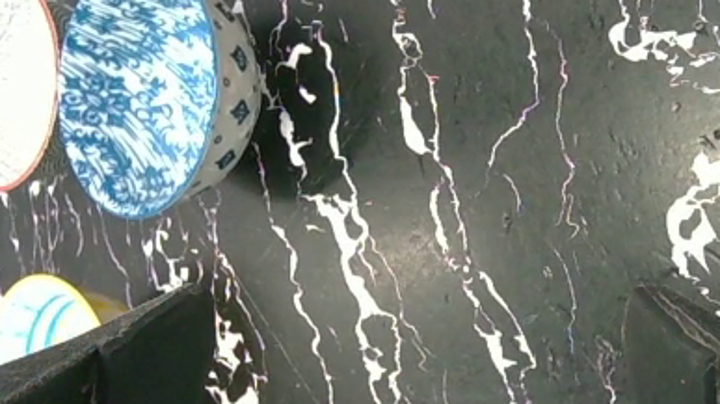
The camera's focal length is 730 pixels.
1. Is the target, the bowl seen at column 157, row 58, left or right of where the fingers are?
left
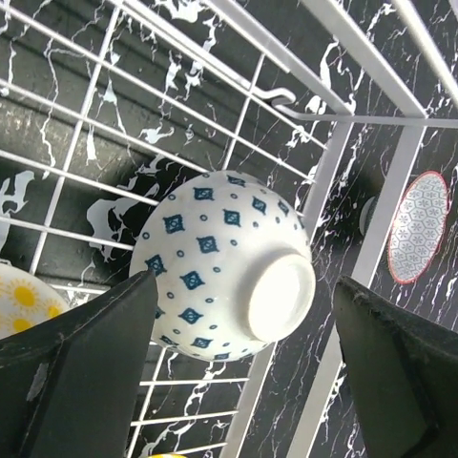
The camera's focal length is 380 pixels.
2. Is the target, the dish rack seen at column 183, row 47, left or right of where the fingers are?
left
